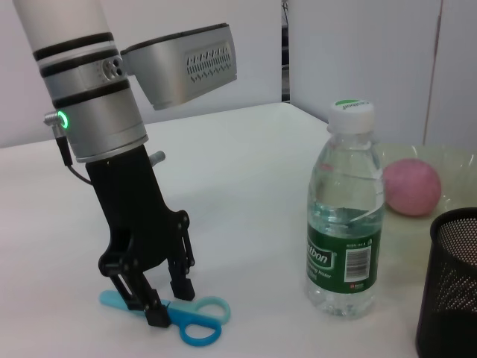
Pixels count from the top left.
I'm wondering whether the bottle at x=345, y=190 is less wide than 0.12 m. Yep.
